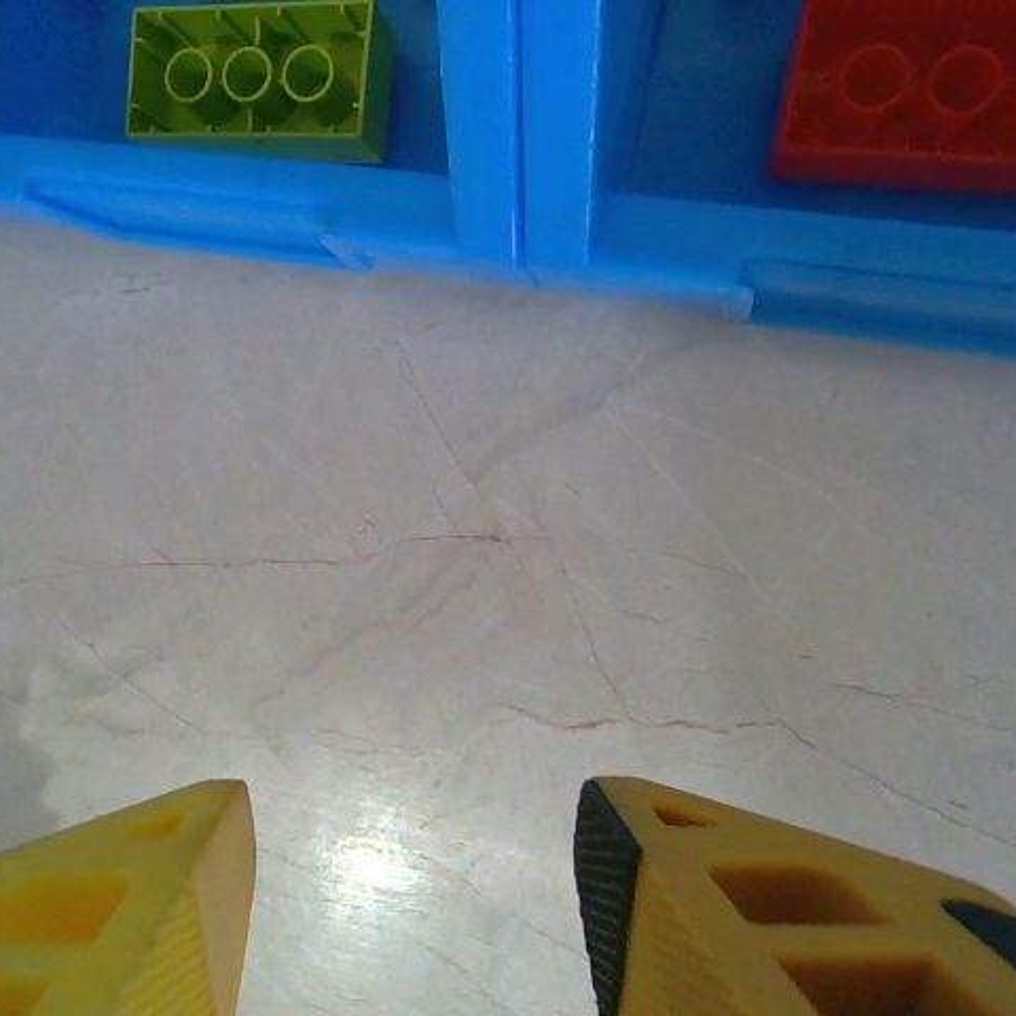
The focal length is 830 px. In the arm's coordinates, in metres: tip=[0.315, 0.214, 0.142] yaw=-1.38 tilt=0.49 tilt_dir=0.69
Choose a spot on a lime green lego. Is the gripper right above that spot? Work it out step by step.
Lime green lego: pixel (278, 79)
Spot straight below the gripper: (536, 630)
Gap right in the image ≈ -0.058 m
Gap up in the image ≈ 0.137 m
Image right, in the arm's axes = (cos(yaw), sin(yaw)) = (cos(-1.38), sin(-1.38)) = (0.190, -0.982)
Image up, in the arm's axes = (-sin(yaw), cos(yaw)) = (0.982, 0.190)
Move = gap right · image right + gap up · image up = -0.058 · (0.190, -0.982) + 0.137 · (0.982, 0.190) = (0.124, 0.083) m
New position = tip + move = (0.315, 0.214) + (0.124, 0.083) = (0.439, 0.297) m
Distance to move = √(0.124² + 0.083²) = 0.149 m
Lined up (within 0.02 m)? 0.149 ≥ 0.02, so no
